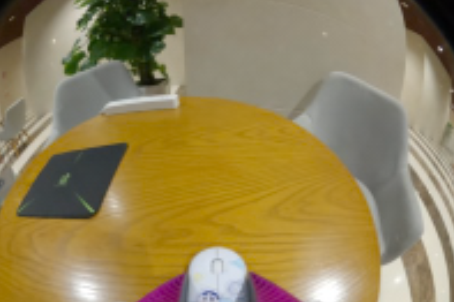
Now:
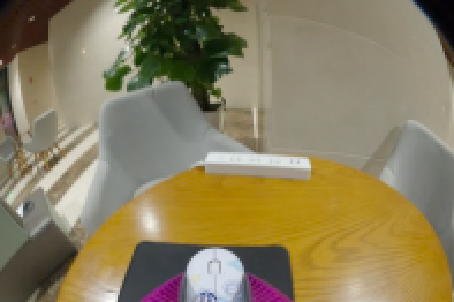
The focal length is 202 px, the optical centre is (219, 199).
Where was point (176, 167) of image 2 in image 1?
hidden
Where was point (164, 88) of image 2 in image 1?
[105, 67]
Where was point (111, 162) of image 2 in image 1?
[61, 130]
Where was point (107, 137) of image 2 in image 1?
[58, 110]
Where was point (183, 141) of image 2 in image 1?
hidden
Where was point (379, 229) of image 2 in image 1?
[224, 134]
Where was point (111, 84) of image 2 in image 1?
[69, 69]
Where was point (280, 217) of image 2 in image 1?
[135, 132]
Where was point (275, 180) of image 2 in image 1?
[147, 113]
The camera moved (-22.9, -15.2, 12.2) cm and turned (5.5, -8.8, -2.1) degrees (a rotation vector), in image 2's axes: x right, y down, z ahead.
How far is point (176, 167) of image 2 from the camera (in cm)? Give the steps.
Match in image 1: hidden, so can't triangulate
Estimated depth ≈ 100.2 cm
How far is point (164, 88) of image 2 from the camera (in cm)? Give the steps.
Match in image 1: (105, 67)
Lens distortion: too large to triangulate
Estimated depth ≈ 88.7 cm
